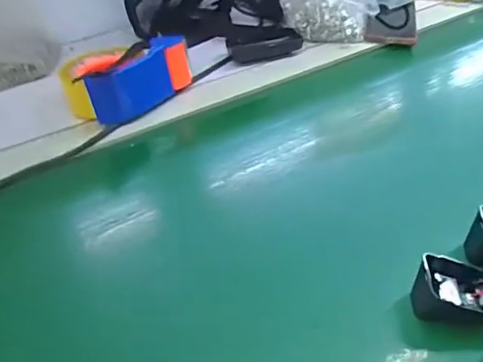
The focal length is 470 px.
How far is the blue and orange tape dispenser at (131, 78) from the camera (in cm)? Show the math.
Edge pixels: (91, 109), (188, 56)
Physical size ≈ 14.1 cm
Apparent size = √((188 − 91)² + (109 − 56)²) = 111 px
Depth = focal length × physical size ÷ apparent size = 470 × 14.1 ÷ 111 = 59.7 cm
